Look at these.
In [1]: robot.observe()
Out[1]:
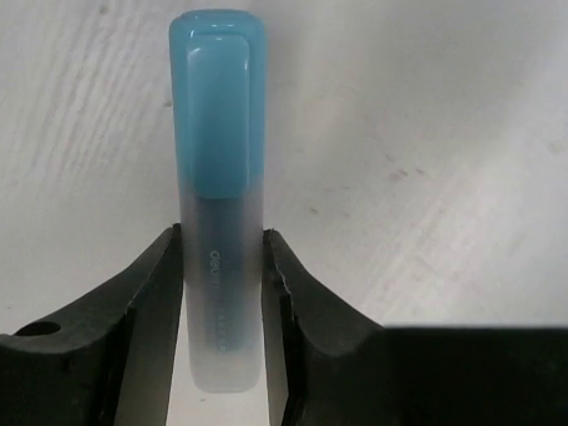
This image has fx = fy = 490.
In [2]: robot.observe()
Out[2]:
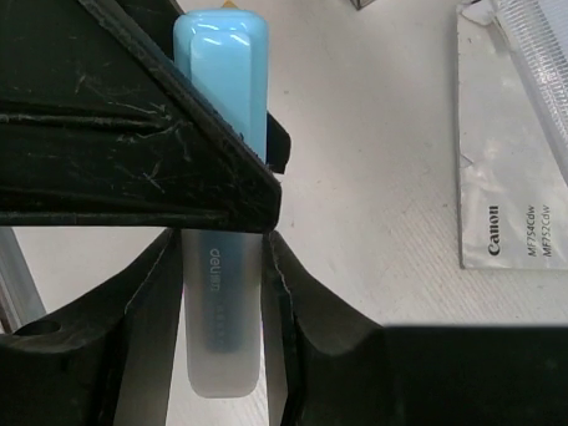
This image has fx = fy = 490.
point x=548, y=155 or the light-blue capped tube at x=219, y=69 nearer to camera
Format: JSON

{"estimate": "light-blue capped tube at x=219, y=69"}

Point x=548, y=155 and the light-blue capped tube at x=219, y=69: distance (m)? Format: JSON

{"estimate_m": 0.257}

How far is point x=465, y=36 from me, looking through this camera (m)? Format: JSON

{"estimate_m": 0.307}

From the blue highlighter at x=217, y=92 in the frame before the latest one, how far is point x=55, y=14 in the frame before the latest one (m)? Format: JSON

{"estimate_m": 0.090}

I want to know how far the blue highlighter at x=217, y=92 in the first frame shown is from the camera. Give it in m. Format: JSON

{"estimate_m": 0.113}

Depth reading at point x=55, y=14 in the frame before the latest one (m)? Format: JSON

{"estimate_m": 0.161}

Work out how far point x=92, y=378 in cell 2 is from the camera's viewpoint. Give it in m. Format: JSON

{"estimate_m": 0.056}

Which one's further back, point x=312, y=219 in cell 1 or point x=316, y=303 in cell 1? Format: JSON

{"estimate": "point x=312, y=219 in cell 1"}

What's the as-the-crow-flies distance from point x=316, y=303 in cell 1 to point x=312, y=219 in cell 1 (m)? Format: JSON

{"estimate_m": 0.099}

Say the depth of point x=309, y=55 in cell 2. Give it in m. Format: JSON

{"estimate_m": 0.348}

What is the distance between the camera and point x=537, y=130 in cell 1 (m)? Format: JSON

{"estimate_m": 0.183}

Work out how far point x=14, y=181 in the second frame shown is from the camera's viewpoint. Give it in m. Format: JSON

{"estimate_m": 0.110}

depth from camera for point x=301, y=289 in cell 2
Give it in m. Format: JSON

{"estimate_m": 0.097}

